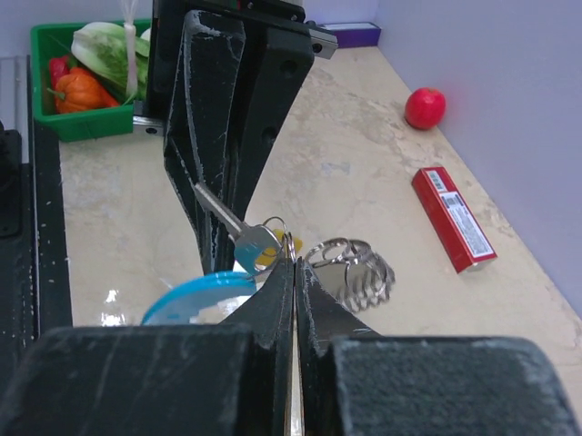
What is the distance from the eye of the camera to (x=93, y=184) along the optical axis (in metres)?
0.55

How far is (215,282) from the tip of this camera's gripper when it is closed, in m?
0.04

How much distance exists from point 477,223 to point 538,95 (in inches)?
8.51

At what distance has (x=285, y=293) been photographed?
4.07 inches

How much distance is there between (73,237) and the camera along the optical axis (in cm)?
50.0

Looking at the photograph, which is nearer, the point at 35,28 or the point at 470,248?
the point at 470,248

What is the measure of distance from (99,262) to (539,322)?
0.65m

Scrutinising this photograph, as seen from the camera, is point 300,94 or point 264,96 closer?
point 264,96

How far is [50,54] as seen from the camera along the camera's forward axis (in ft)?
2.06

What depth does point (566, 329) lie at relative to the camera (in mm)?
544

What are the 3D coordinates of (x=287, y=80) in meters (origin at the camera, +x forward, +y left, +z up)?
(0.152, 0.004, 0.061)

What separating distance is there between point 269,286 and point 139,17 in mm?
767

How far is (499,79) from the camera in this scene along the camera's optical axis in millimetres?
598

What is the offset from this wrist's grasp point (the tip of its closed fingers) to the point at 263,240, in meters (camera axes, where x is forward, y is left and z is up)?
(0.008, 0.014, 0.011)

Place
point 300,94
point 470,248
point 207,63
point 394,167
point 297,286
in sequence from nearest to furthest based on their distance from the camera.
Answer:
point 297,286, point 207,63, point 470,248, point 394,167, point 300,94

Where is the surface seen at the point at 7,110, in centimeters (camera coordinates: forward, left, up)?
(59.4, 48.8, 19.0)

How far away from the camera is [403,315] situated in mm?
516

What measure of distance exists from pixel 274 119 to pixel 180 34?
0.05 metres

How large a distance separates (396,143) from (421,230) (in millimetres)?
195

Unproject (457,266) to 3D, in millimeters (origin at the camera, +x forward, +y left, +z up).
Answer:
(563, -252, -68)

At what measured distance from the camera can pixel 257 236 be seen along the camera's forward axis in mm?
158

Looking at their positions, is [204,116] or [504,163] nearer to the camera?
[204,116]

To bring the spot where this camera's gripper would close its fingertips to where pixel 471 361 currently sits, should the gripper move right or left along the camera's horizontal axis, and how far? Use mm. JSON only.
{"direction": "right", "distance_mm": 17}

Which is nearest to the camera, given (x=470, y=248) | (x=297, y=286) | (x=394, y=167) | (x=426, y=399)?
(x=426, y=399)

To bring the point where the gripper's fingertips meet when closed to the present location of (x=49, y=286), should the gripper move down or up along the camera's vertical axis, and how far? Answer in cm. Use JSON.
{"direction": "down", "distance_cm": 6.5}

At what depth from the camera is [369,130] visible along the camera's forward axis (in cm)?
70.9

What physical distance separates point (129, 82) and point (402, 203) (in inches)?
19.44
